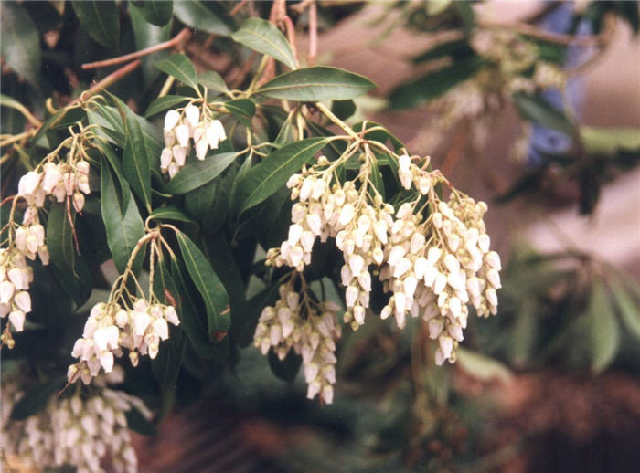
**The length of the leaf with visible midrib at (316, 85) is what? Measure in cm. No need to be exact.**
about 6cm

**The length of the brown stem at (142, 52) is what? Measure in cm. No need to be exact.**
about 7cm

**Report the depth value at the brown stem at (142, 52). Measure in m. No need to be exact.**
about 0.56m

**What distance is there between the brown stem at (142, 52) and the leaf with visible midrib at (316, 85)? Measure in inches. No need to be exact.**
about 4in

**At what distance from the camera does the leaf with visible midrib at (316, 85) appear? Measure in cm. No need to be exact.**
about 51cm

